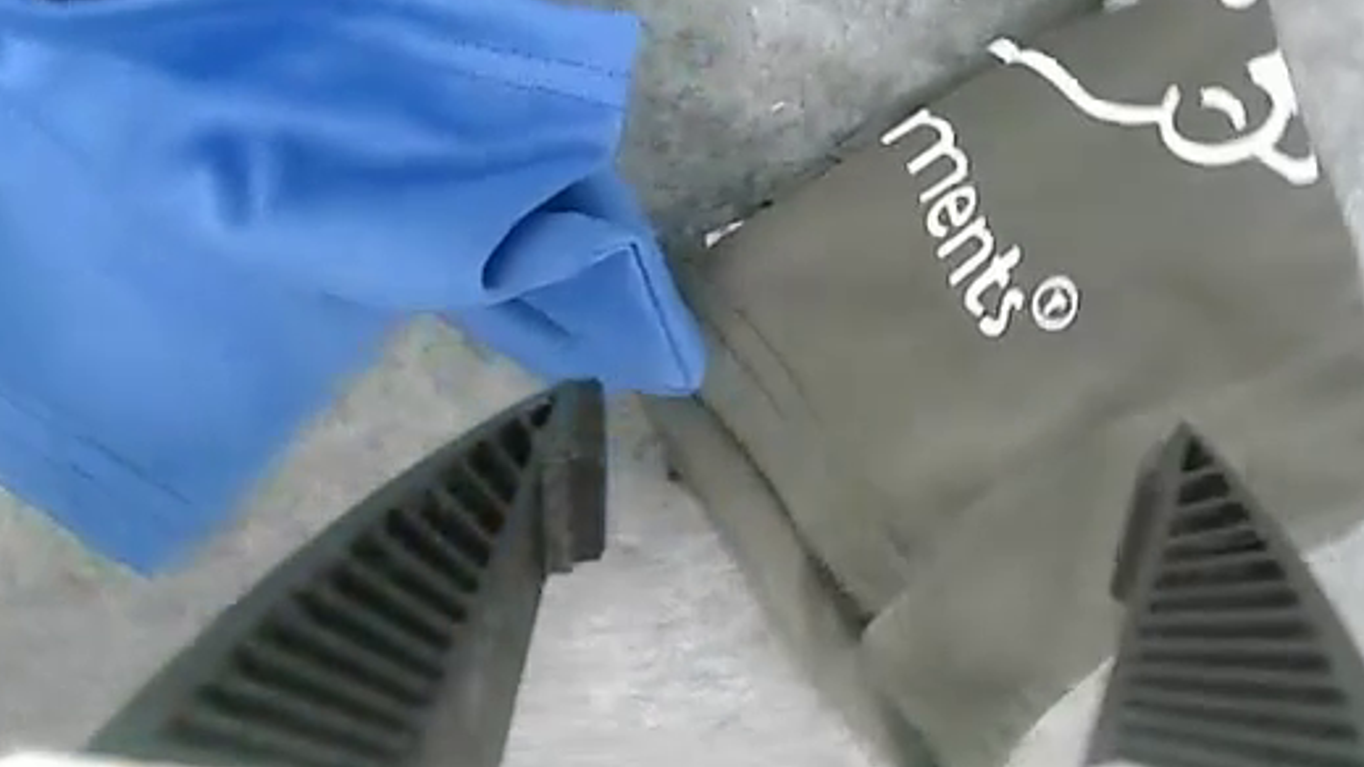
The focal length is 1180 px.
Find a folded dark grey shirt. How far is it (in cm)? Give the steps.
Location: (1078, 358)
Opposite edges: (749, 579), (1328, 174)
Size in the image = √((1328 − 749)² + (579 − 174)²) = 707 px
Actual size ≈ 17.0 cm
Distance = focal length × actual size ÷ size in the image = 1180 × 17.0 ÷ 707 = 28.4 cm
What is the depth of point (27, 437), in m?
0.247
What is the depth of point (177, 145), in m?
0.209
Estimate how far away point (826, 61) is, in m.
0.269
